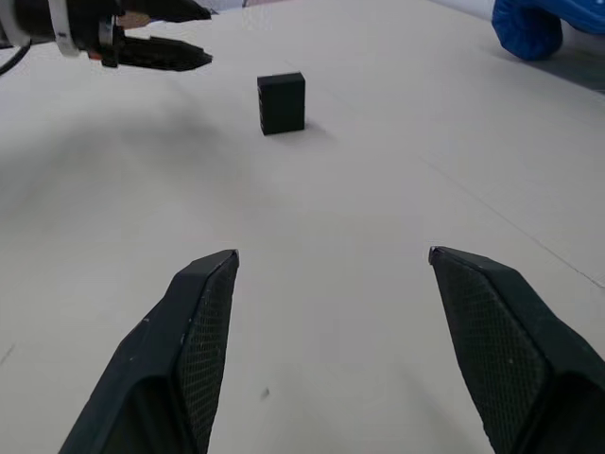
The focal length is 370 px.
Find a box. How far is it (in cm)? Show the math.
Location: (281, 101)
Opposite edges: (280, 74), (285, 132)
Span in the image = sqrt((285 - 280)**2 + (132 - 74)**2) = 58 px
True span ~ 5.7 cm
Distance from the camera = focal length * true span / span in the image = 370 * 5.7 / 58 = 36.4 cm
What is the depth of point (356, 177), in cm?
33.4
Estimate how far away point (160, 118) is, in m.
0.402
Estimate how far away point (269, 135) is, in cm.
38.2
